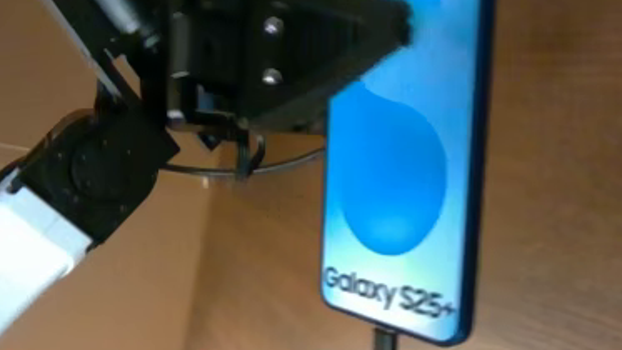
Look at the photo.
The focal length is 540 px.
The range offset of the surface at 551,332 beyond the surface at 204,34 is 88 millimetres.
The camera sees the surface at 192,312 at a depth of 936 millimetres.
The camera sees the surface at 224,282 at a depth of 828 millimetres.
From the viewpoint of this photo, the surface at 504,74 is 401 millimetres away.
